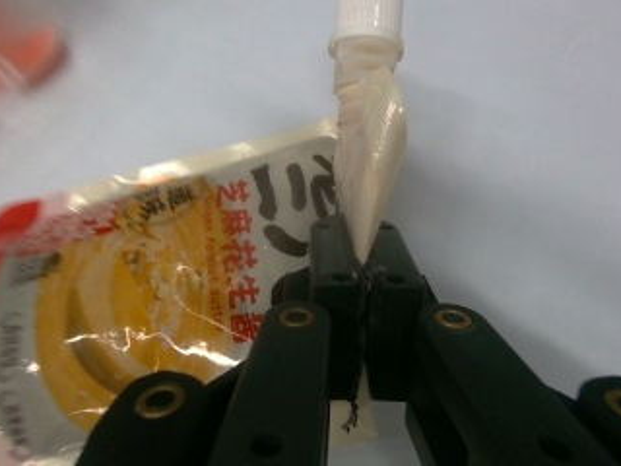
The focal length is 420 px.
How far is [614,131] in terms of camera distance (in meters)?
0.138

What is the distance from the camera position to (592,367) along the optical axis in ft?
0.354

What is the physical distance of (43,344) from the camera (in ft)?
0.336

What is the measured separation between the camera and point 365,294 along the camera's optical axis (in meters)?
0.078

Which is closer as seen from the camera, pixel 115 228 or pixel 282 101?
pixel 115 228

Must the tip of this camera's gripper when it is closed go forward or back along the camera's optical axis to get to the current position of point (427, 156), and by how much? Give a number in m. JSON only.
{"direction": "forward", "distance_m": 0.028}

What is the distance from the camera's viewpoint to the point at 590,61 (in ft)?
0.495

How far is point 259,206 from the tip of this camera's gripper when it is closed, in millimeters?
28

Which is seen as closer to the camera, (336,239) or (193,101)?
(336,239)

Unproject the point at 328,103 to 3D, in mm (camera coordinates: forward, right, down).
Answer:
(155, 7, -47)

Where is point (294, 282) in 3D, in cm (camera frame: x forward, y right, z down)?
(9.0, -0.3, 1.0)

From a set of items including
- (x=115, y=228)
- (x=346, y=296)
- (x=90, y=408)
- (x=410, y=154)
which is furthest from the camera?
(x=410, y=154)

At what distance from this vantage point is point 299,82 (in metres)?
0.161

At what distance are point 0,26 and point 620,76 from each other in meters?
0.220

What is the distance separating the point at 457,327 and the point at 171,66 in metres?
0.155

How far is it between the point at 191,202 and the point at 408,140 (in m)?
0.075

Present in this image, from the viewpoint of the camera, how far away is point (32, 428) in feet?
0.321

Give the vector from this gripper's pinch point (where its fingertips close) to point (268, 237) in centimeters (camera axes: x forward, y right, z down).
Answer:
(0.3, -1.9, -0.5)

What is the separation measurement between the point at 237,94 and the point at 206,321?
0.095 metres

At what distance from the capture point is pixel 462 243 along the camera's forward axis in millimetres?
126

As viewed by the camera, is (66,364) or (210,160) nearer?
(66,364)

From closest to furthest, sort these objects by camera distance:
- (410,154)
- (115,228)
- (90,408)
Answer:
(90,408), (115,228), (410,154)

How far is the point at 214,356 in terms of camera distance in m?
0.097

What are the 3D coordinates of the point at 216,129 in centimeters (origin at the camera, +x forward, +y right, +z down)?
(15.5, -3.5, -3.8)

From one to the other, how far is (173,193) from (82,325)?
44 mm

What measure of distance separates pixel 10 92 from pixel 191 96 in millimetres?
73

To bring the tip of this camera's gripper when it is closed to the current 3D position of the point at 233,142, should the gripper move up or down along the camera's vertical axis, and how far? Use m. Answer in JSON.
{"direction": "up", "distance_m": 0.039}
